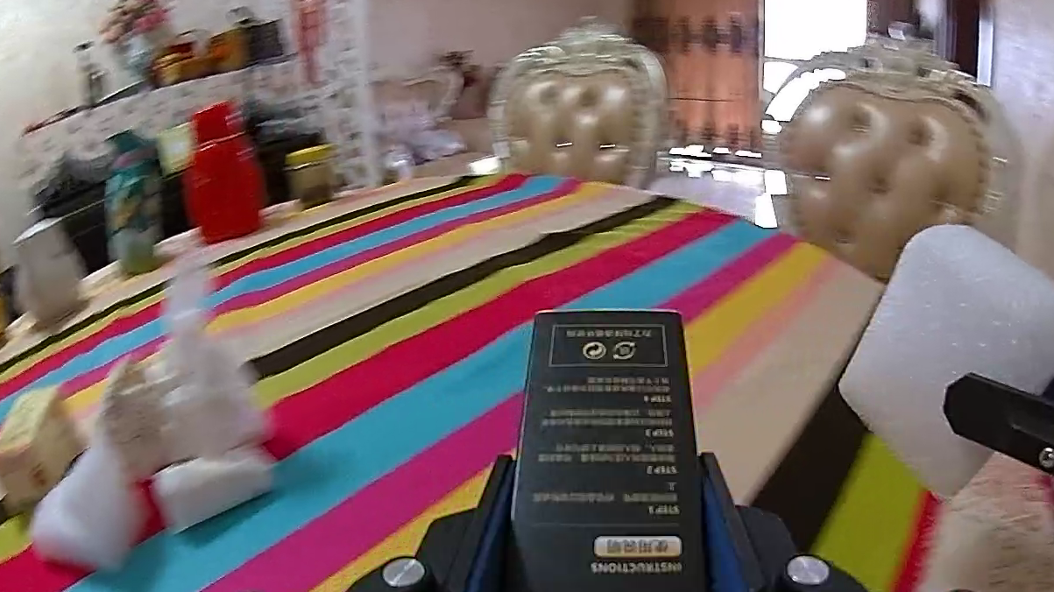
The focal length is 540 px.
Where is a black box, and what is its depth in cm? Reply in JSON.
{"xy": [606, 550], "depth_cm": 9.6}
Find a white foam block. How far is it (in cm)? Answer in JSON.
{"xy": [961, 305], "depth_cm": 12.9}
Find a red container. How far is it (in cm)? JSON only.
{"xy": [222, 182], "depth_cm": 69.9}
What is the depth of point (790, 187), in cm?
103.0
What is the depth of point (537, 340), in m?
0.133
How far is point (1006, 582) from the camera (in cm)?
19.3
